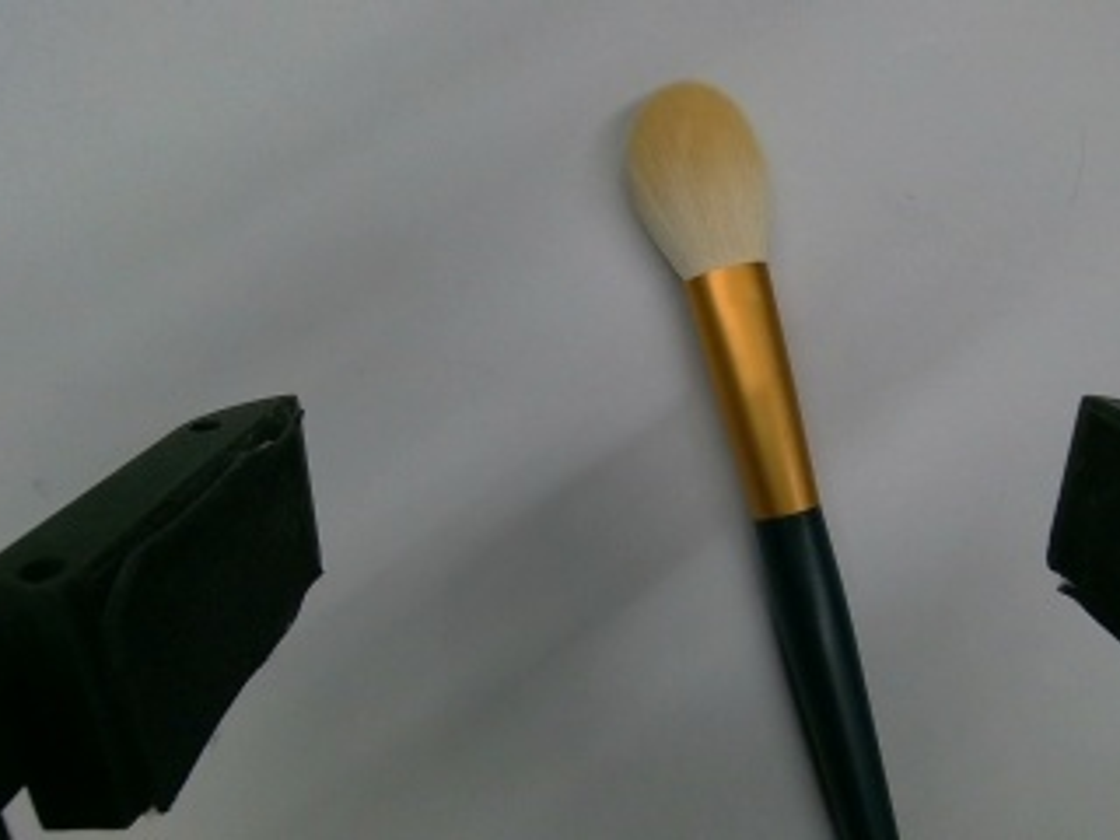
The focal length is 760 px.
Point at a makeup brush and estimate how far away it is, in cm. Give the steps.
Location: (698, 183)
Endpoints: (669, 90), (877, 740)
Size in pixels = sqrt((877 - 669)^2 + (740 - 90)^2) = 682 px
Actual size: about 12.2 cm
Distance = focal length * actual size / size in pixels = 760 * 12.2 / 682 = 13.6 cm
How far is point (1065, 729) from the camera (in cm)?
14.9
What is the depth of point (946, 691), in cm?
14.7
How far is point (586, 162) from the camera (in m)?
0.14
